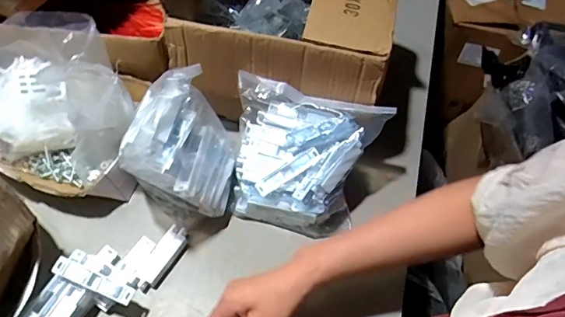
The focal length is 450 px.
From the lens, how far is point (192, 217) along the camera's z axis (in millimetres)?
625

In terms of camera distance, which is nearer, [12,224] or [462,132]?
[12,224]

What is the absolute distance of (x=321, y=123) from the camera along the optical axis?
62.5 cm

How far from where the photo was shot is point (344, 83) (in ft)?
1.947

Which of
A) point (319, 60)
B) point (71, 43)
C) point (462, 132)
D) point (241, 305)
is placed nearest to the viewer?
point (241, 305)

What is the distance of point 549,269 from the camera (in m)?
0.289

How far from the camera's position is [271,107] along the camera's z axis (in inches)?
24.42

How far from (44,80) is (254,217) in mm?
327

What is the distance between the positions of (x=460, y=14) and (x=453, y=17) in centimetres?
2.1

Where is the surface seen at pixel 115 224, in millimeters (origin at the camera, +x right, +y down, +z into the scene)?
(-233, 92, 631)

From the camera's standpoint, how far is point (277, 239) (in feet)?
2.038

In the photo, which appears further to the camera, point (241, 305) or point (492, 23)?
point (492, 23)

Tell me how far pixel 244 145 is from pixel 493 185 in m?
0.322

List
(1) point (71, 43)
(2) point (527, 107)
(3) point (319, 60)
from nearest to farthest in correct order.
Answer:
(3) point (319, 60) < (1) point (71, 43) < (2) point (527, 107)

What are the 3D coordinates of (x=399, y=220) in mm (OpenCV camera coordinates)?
(128, 68, 495)

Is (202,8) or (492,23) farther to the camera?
(492,23)

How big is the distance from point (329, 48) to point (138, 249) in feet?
1.163

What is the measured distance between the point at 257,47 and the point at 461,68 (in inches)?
27.88

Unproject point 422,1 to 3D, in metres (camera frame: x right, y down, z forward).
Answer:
(0.298, -0.337, 0.967)

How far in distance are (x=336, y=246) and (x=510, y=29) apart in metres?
0.798

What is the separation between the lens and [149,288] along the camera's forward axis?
1.902ft

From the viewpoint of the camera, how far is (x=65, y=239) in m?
0.611

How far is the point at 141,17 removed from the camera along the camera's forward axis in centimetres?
81.0
